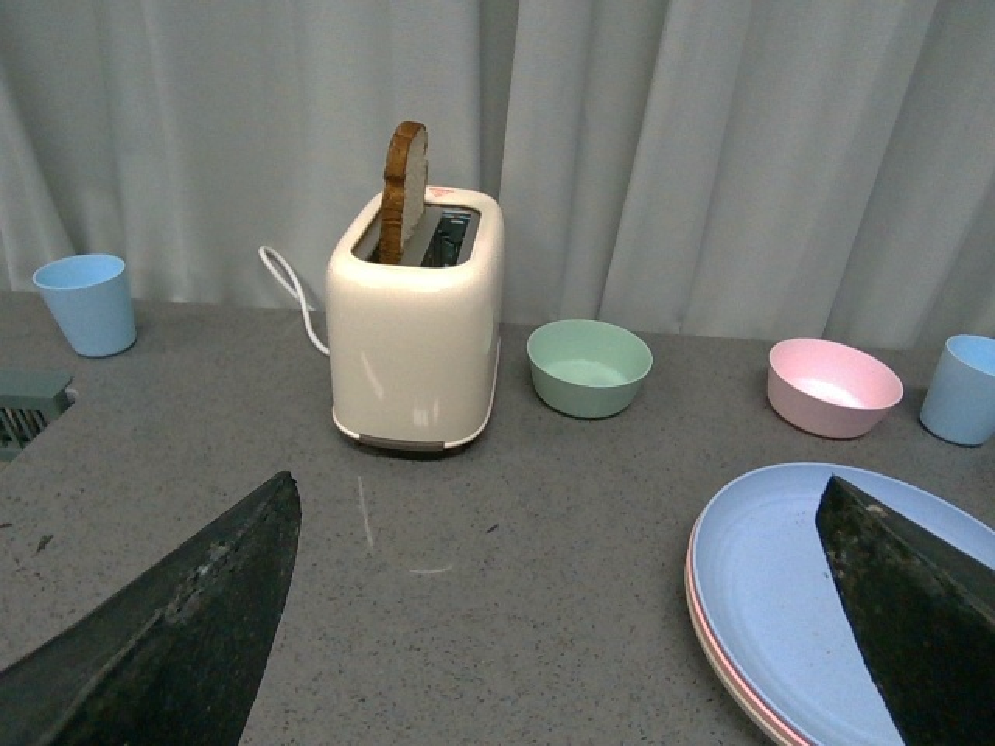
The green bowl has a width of 0.113 meters.
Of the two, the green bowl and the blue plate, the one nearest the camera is the blue plate.
